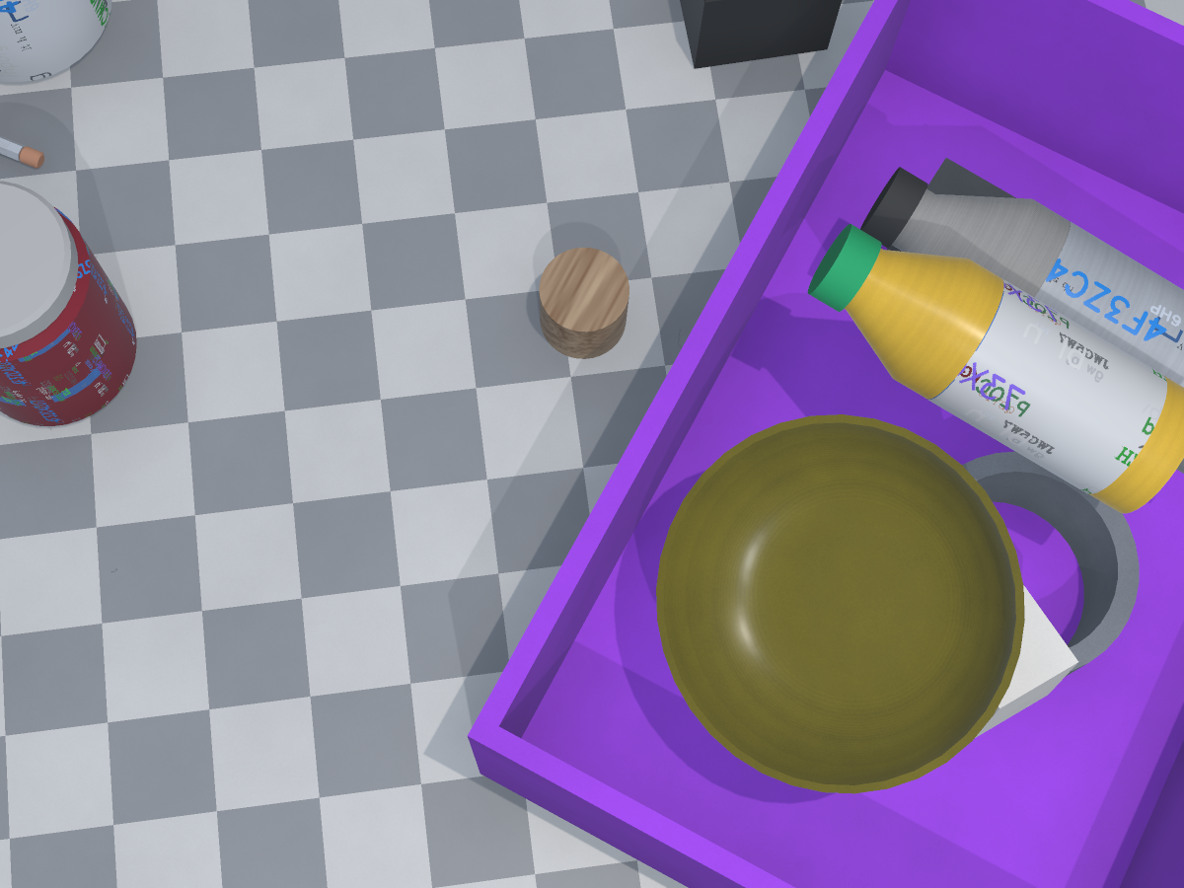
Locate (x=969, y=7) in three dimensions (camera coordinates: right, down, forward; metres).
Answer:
(0.160, -0.185, 0.764)

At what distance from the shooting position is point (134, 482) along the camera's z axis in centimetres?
77.9

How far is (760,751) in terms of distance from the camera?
2.196ft

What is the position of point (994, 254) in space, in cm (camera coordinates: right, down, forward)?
(15.5, -7.3, 69.5)

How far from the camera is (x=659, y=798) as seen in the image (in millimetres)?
742

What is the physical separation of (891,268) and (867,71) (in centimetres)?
13.2

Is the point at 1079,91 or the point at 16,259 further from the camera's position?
the point at 1079,91

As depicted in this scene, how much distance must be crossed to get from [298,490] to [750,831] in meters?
0.240

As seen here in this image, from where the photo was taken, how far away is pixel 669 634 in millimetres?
679

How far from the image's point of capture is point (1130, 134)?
78.8 centimetres

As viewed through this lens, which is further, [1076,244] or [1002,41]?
[1002,41]

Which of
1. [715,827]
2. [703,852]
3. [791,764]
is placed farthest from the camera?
[715,827]

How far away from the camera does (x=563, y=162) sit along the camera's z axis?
0.826 meters

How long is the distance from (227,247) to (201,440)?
0.091 m

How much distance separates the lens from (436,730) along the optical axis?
0.751m

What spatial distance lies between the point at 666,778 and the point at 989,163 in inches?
12.51

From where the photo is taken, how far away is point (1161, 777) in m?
0.749
